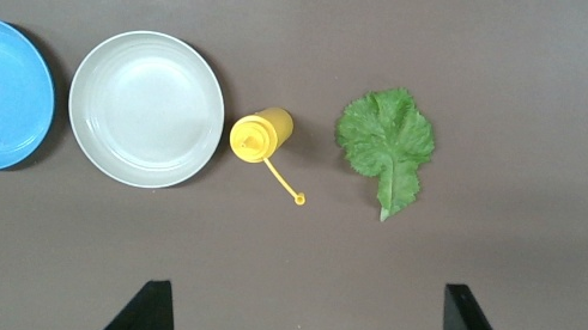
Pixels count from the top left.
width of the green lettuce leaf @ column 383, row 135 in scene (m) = 0.110
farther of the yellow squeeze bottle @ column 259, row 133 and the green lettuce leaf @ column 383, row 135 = green lettuce leaf
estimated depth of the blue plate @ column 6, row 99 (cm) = 59.7
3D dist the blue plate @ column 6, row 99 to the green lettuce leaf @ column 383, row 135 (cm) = 49.2
